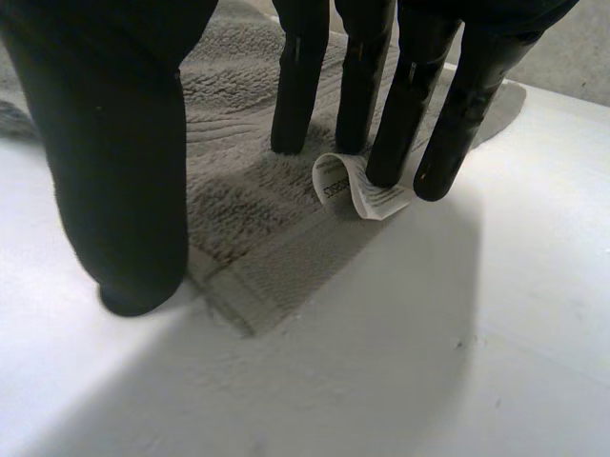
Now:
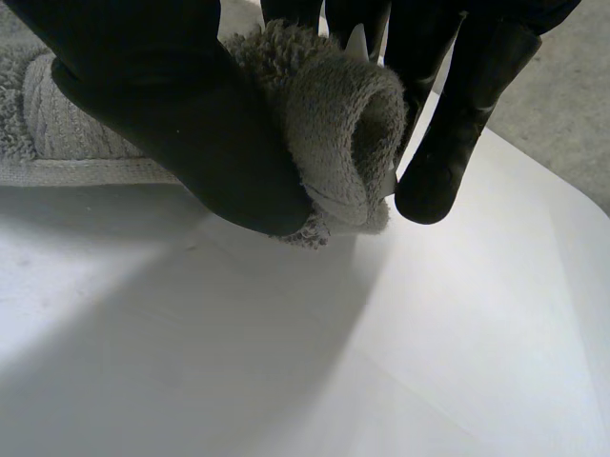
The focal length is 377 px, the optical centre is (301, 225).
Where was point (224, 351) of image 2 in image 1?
out of view
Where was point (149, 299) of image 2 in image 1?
out of view
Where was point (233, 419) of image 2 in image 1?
out of view
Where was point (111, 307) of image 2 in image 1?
out of view
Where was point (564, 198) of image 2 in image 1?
out of view
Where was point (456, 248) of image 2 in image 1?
out of view
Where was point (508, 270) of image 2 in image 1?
out of view
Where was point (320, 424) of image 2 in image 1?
out of view
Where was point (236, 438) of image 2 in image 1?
out of view
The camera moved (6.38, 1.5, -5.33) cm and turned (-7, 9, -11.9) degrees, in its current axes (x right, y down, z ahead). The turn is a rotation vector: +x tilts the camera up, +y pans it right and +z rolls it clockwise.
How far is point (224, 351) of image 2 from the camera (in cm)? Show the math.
In image 1: out of view, so can't triangulate
Depth by eye ~ 13.2 cm
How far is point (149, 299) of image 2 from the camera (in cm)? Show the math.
In image 1: out of view, so can't triangulate
Depth by eye ~ 13.3 cm
